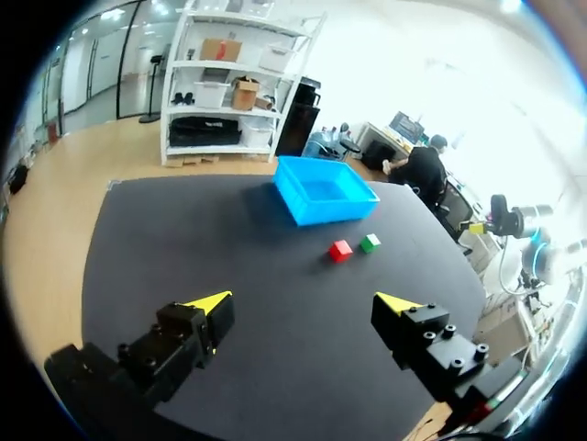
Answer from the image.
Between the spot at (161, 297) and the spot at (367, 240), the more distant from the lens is the spot at (367, 240).
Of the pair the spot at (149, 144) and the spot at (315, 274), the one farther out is the spot at (149, 144).
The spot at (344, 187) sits 55.7 cm from the camera.
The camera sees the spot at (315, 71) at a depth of 171.5 cm.
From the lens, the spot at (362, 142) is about 265.7 cm away.
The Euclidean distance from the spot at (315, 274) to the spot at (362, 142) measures 282.5 cm.
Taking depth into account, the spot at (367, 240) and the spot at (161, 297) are 40.6 cm apart.
